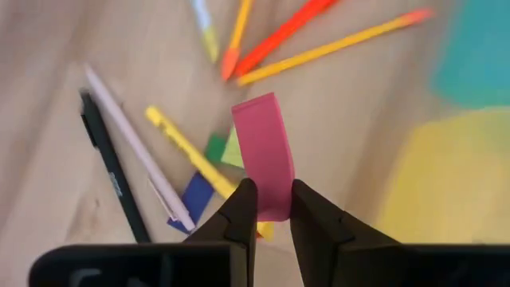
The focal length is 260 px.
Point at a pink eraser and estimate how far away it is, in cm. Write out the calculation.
Pixel: (266, 155)
Edge pixels: (252, 100), (282, 220)
Apparent size = sqrt((282 - 252)^2 + (220 - 100)^2) = 124 px
Actual size ≈ 5.0 cm
Depth = focal length * actual size / apparent size = 260 * 5.0 / 124 = 10.5 cm
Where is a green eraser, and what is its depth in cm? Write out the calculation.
Pixel: (215, 150)
Edge pixels: (210, 162), (219, 136)
Apparent size = sqrt((219 - 210)^2 + (162 - 136)^2) = 28 px
Actual size ≈ 2.2 cm
Depth = focal length * actual size / apparent size = 260 * 2.2 / 28 = 20.4 cm
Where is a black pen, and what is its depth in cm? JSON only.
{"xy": [91, 114], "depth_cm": 19.8}
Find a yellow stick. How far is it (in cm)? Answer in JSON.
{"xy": [417, 16], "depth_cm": 23.2}
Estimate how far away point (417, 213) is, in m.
0.237
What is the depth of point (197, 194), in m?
0.210
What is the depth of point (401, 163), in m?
0.234
